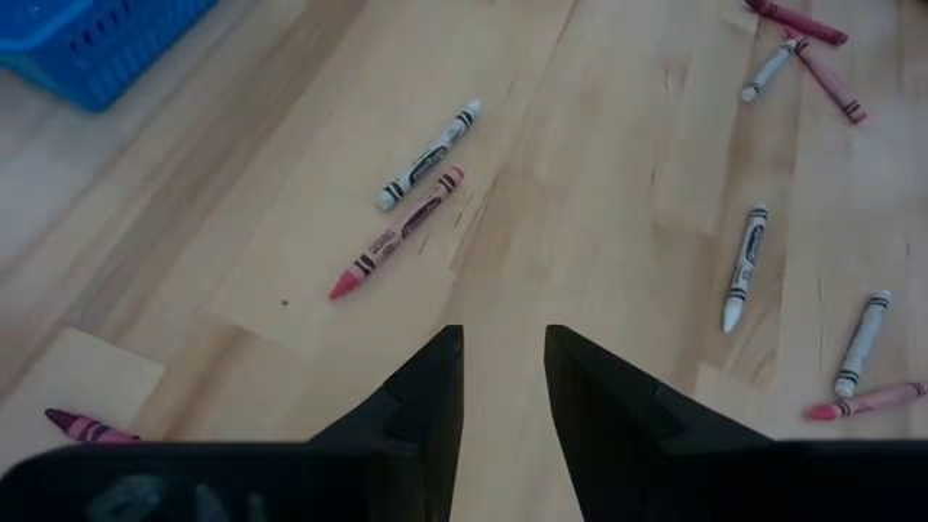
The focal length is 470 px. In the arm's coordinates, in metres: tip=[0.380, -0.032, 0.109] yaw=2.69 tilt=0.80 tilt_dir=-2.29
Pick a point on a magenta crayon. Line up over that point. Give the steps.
Magenta crayon: pixel (384, 245)
Spot straight below the gripper: (425, 405)
Gap right in the picture ~ -0.023 m
Gap up in the picture ~ 0.071 m
Picture right, in the arm's axes = (cos(yaw), sin(yaw)) = (cos(2.69), sin(2.69)) = (-0.900, 0.436)
Picture up, in the arm's axes = (-sin(yaw), cos(yaw)) = (-0.436, -0.900)
Move = gap right * picture right + gap up * picture up = -0.023 * (-0.900, 0.436) + 0.071 * (-0.436, -0.900) = (-0.010, -0.074) m
Goal = tip + move = (0.380, -0.032) + (-0.010, -0.074) = (0.370, -0.106) m
Length of the move = sqrt((-0.010)**2 + (-0.074)**2) = 0.075 m
Already lined up (within 0.02 m)? 0.075 >= 0.02, so no
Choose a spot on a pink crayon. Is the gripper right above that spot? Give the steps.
Pink crayon: pixel (901, 393)
Spot straight below the gripper: (425, 405)
Gap right in the picture ~ 0.284 m
Gap up in the picture ~ 0.013 m
Picture right, in the arm's axes = (cos(yaw), sin(yaw)) = (cos(2.69), sin(2.69)) = (-0.900, 0.436)
Picture up, in the arm's axes = (-sin(yaw), cos(yaw)) = (-0.436, -0.900)
Move = gap right * picture right + gap up * picture up = 0.284 * (-0.900, 0.436) + 0.013 * (-0.436, -0.900) = (-0.261, 0.112) m
Goal = tip + move = (0.380, -0.032) + (-0.261, 0.112) = (0.119, 0.080) m
Length of the move = sqrt((-0.261)**2 + 0.112**2) = 0.284 m
Lined up (within 0.02 m)? 0.284 >= 0.02, so no
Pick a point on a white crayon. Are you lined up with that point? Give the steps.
White crayon: pixel (400, 186)
Spot straight below the gripper: (425, 405)
Gap right in the picture ~ -0.018 m
Gap up in the picture ~ 0.102 m
Picture right, in the arm's axes = (cos(yaw), sin(yaw)) = (cos(2.69), sin(2.69)) = (-0.900, 0.436)
Picture up, in the arm's axes = (-sin(yaw), cos(yaw)) = (-0.436, -0.900)
Move = gap right * picture right + gap up * picture up = -0.018 * (-0.900, 0.436) + 0.102 * (-0.436, -0.900) = (-0.028, -0.100) m
Goal = tip + move = (0.380, -0.032) + (-0.028, -0.100) = (0.352, -0.132) m
Length of the move = sqrt((-0.028)**2 + (-0.100)**2) = 0.104 m
Lined up (within 0.02 m)? 0.104 >= 0.02, so no
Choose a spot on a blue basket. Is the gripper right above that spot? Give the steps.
Blue basket: pixel (81, 45)
Spot straight below the gripper: (425, 405)
Gap right in the picture ~ -0.147 m
Gap up in the picture ~ 0.123 m
Picture right, in the arm's axes = (cos(yaw), sin(yaw)) = (cos(2.69), sin(2.69)) = (-0.900, 0.436)
Picture up, in the arm's axes = (-sin(yaw), cos(yaw)) = (-0.436, -0.900)
Move = gap right * picture right + gap up * picture up = -0.147 * (-0.900, 0.436) + 0.123 * (-0.436, -0.900) = (0.079, -0.175) m
Goal = tip + move = (0.380, -0.032) + (0.079, -0.175) = (0.459, -0.207) m
Length of the move = sqrt(0.079**2 + (-0.175)**2) = 0.192 m
Lined up (within 0.02 m)? 0.192 >= 0.02, so no
